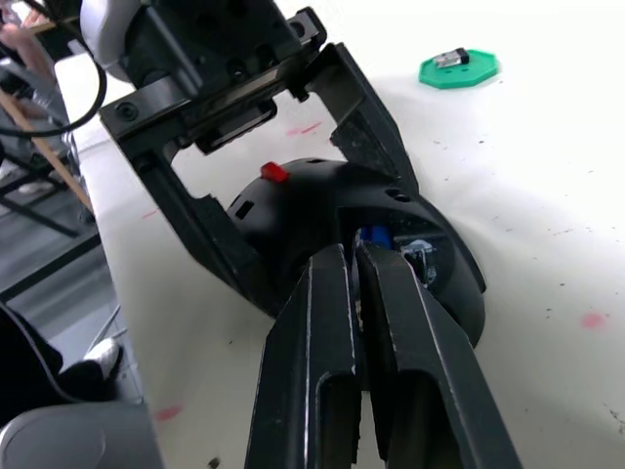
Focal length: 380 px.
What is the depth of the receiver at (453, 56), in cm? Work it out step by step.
Actual size ≈ 1.9 cm
Edges: (434, 61), (467, 54)
Apparent size = √((467 − 434)² + (61 − 54)²) = 34 px
Depth = focal length × actual size / apparent size = 380 × 1.9 / 34 = 21.2 cm
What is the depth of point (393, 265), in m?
0.08
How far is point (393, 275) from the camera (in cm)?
7.5
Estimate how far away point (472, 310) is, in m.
0.11
